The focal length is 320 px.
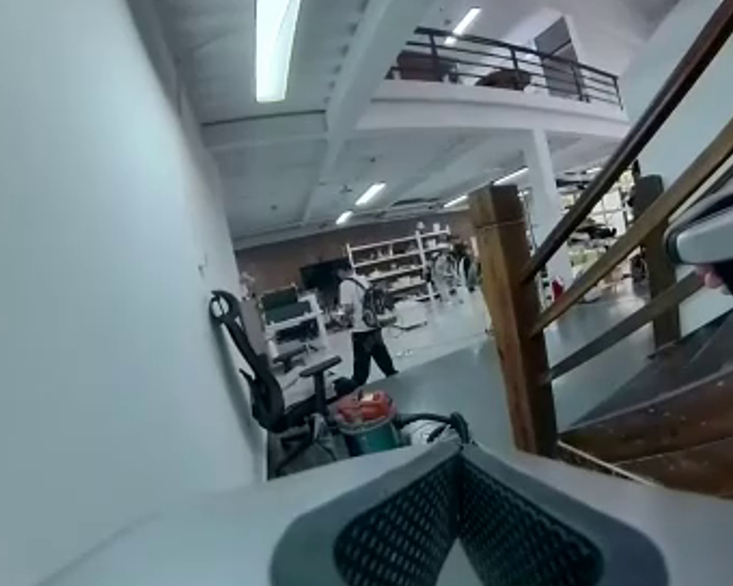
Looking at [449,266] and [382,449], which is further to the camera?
[449,266]

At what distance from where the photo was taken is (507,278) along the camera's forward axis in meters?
1.160

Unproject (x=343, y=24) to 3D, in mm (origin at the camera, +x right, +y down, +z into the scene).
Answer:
(-236, -1677, 1759)

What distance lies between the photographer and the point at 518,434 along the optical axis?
4.400 ft

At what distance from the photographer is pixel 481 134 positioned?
359.7 centimetres

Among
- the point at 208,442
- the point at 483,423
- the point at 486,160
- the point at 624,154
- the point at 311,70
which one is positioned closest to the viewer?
the point at 624,154

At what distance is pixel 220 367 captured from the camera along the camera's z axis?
1.733 metres

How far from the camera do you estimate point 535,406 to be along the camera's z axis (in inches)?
48.19

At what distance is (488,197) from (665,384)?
1067 millimetres

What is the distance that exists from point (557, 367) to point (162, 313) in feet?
4.726

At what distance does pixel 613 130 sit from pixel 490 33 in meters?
2.463

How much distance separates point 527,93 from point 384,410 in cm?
401.1

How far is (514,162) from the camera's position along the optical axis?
420.9 centimetres

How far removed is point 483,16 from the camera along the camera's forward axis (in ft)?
11.050

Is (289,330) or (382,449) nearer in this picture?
(382,449)

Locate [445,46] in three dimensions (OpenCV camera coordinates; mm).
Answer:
(779, -2979, 3280)

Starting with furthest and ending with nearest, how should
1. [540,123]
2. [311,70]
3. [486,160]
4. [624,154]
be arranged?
[486,160] > [540,123] > [311,70] > [624,154]

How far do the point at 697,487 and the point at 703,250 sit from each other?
1.192 m

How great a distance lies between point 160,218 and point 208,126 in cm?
193.1

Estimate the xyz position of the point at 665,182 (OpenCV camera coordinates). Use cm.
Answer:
(192.6, -77.3, 150.5)

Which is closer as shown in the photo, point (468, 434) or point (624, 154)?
point (624, 154)

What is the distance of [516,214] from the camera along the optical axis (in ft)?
3.797

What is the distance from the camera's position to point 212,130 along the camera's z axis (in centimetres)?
272.4
